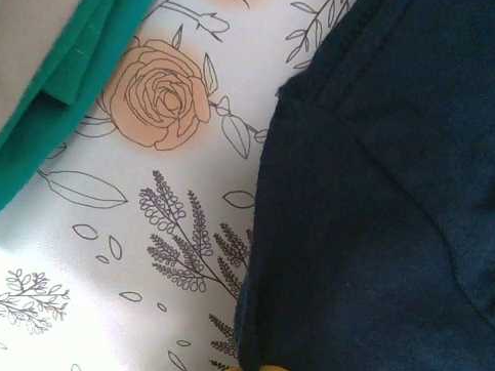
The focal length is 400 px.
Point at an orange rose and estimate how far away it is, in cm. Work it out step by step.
Position in the image: (156, 102)
Endpoints: (130, 140), (187, 57)
Apparent span = √((187 − 130)² + (140 − 57)²) = 101 px
Actual span ≈ 2.6 cm
Distance from the camera = focal length × actual span / apparent span = 400 × 2.6 / 101 = 10.3 cm
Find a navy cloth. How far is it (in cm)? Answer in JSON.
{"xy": [407, 286], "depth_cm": 11.5}
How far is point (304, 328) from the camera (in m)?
0.114
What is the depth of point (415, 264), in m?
0.115
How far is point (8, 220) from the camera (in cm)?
10.4
